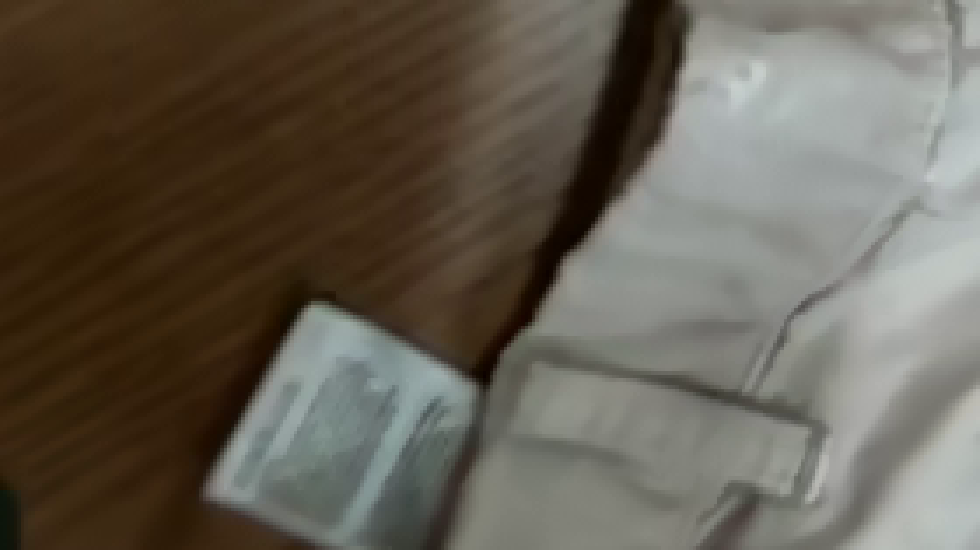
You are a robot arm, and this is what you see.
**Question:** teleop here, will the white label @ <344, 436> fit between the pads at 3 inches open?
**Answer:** yes

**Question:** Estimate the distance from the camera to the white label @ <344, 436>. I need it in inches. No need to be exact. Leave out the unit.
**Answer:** 8

